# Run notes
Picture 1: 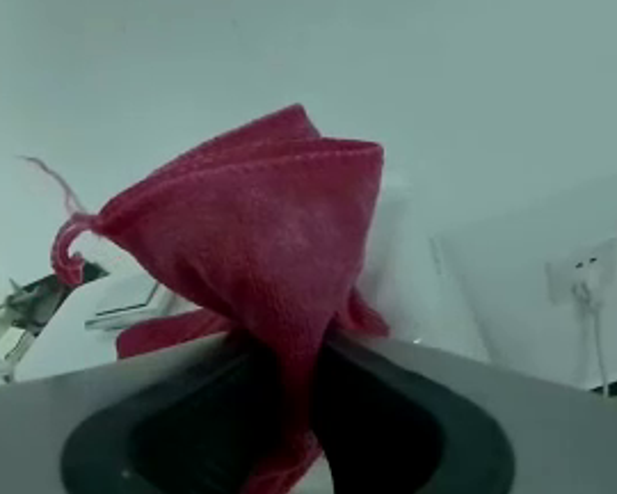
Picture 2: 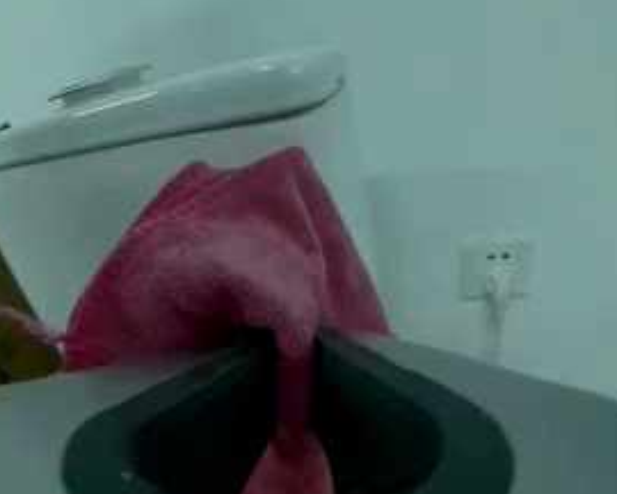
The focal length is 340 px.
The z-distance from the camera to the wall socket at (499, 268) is 38 centimetres.
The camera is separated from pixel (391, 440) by 8 centimetres.
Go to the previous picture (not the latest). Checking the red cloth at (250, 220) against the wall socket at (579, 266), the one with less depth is the red cloth.
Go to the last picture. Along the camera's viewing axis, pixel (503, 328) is 43 centimetres out.
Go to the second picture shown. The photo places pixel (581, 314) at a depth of 40 centimetres.
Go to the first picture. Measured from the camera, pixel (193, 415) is 7 centimetres away.
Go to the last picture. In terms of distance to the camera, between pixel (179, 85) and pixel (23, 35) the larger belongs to pixel (23, 35).
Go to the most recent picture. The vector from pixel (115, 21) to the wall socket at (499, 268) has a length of 56 centimetres.
